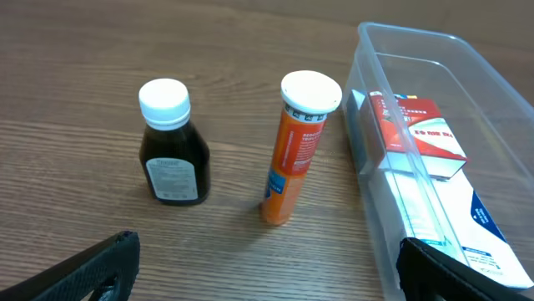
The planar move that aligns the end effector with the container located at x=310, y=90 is 2.4 cm to the right and 3.7 cm up.
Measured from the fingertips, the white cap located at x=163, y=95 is 11.7 cm away.
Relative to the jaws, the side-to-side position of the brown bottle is 6.3 cm to the left.
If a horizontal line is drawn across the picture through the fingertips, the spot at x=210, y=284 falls below it.
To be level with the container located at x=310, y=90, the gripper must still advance 7.4 cm.
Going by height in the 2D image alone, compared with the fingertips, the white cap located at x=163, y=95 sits higher.
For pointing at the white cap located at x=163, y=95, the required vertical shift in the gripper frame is up.
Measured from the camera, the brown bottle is 18.7 cm away.
